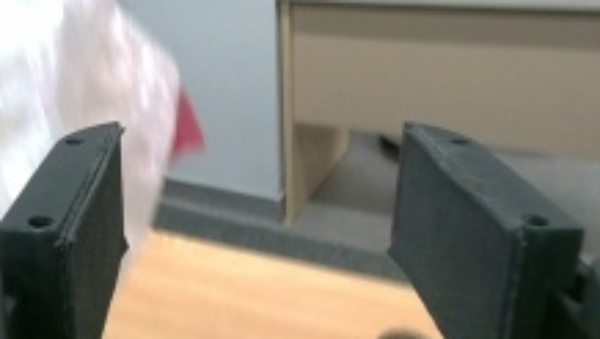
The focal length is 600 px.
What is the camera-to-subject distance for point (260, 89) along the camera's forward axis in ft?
5.41

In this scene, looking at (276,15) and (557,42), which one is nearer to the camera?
(557,42)

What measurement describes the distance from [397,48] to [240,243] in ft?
2.23

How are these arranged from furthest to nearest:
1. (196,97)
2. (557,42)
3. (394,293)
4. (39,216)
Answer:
1. (196,97)
2. (557,42)
3. (394,293)
4. (39,216)

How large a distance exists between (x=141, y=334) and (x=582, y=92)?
119.8 centimetres

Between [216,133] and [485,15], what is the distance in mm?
795

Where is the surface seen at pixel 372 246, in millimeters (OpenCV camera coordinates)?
(190, 206, 1690)

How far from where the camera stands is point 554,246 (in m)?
0.08

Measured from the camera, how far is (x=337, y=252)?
5.471 ft

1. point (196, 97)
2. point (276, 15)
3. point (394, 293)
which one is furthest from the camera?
point (196, 97)

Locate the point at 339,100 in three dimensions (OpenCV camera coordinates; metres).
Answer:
(0.101, -0.185, 1.617)

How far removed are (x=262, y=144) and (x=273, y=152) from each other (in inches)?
1.56

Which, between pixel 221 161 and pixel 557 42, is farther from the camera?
pixel 221 161

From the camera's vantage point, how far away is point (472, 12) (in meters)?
1.40

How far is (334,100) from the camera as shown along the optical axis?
162.2 cm

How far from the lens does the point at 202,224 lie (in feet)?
5.86

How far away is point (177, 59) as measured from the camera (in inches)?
66.79

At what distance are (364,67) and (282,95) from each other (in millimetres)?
240

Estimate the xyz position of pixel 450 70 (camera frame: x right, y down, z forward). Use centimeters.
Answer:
(34.8, -23.7, 147.0)

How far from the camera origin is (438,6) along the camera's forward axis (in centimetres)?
141.5

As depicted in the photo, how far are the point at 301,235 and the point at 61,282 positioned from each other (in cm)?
168.4

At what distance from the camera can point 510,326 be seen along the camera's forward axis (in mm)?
79

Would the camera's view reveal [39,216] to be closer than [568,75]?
Yes
